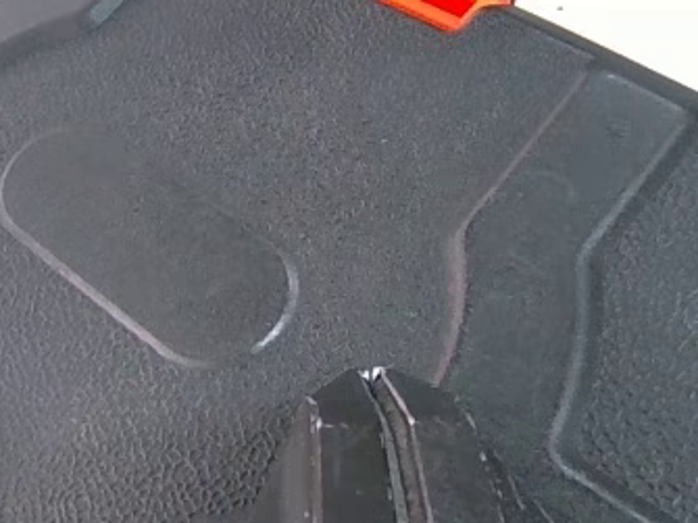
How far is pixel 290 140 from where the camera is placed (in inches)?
5.12

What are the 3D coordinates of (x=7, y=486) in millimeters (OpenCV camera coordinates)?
(-45, 30, 104)

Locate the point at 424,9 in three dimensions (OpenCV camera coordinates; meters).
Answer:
(0.012, -0.041, 0.143)

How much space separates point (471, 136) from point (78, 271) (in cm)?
6.2

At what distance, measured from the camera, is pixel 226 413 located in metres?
0.11

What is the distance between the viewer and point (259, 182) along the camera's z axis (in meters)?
0.13

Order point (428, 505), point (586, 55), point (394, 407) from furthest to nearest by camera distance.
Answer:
1. point (586, 55)
2. point (394, 407)
3. point (428, 505)

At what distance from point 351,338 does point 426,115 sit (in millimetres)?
39

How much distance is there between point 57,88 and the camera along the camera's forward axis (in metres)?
0.14

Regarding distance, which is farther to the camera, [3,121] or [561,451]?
[3,121]

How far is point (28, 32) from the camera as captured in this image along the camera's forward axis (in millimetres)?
150

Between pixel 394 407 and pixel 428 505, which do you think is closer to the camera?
pixel 428 505

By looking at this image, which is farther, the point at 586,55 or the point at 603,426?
the point at 586,55

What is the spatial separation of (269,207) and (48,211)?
3.6cm

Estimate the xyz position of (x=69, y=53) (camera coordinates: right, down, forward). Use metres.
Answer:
(-0.049, -0.037, 0.148)

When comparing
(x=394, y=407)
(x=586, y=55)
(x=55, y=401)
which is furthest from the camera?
(x=586, y=55)

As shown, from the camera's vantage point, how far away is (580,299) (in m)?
0.11

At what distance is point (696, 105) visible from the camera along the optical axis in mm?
128

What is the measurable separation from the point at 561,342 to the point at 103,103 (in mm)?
84

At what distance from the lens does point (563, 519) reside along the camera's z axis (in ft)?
0.32

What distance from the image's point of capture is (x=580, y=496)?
0.10 meters
